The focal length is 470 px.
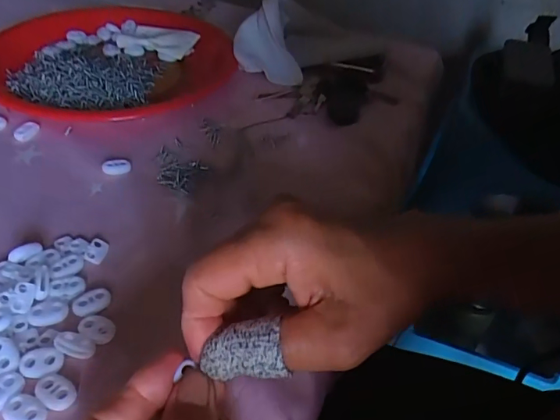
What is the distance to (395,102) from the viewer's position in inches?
20.13

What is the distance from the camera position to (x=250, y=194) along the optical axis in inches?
14.89

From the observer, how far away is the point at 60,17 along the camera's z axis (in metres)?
0.538

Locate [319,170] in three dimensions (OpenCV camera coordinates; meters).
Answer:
(0.034, -0.034, 0.406)

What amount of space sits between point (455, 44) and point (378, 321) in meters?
0.765

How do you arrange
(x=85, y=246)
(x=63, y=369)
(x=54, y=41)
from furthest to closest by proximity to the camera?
(x=54, y=41) → (x=85, y=246) → (x=63, y=369)

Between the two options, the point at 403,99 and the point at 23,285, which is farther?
the point at 403,99

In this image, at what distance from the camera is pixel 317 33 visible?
55.8 centimetres

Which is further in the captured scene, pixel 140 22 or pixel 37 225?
pixel 140 22

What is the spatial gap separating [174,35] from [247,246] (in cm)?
42.1

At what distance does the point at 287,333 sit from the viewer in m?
0.197

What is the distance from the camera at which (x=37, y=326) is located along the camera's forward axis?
0.922 feet

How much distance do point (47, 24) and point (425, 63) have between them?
0.451 metres

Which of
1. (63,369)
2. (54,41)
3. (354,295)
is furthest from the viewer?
(54,41)

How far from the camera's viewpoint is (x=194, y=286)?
200 millimetres

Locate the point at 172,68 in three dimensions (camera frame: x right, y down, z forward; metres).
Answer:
(-0.119, -0.157, 0.519)

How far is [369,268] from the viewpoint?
0.199 meters

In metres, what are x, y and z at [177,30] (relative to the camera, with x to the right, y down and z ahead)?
(-0.122, -0.215, 0.557)

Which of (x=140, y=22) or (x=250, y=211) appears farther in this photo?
(x=140, y=22)

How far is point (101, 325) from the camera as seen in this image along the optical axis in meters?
0.281

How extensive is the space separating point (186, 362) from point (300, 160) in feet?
0.802

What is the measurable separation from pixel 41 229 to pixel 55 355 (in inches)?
4.48

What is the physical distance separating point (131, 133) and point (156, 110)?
31 millimetres
